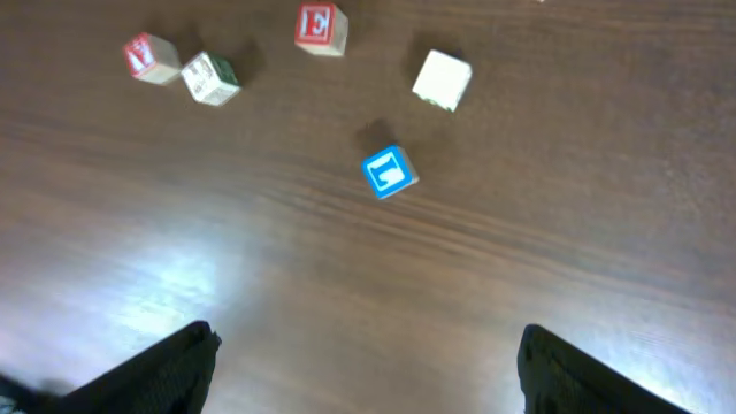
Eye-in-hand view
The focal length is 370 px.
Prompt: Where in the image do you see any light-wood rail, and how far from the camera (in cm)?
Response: I can't see the light-wood rail here.

Prompt: Along the approach direction, how far must the gripper still advance to reach the blue-faced block?
Response: 18.8 centimeters

Prompt: Locate a pale tan block with one point.
Response: (209, 78)

